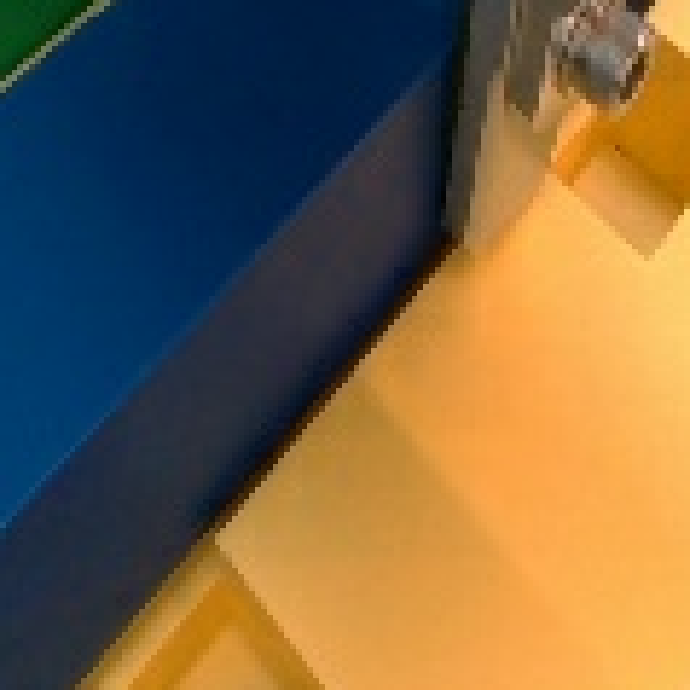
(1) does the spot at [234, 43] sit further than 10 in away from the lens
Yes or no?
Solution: no
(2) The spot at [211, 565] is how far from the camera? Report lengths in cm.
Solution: about 13.0 cm
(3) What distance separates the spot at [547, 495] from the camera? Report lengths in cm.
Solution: about 12.5 cm
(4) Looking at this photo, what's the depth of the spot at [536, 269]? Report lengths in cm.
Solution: about 13.9 cm
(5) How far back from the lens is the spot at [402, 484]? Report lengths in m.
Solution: about 0.126 m
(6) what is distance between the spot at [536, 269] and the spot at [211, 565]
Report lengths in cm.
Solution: about 5.8 cm
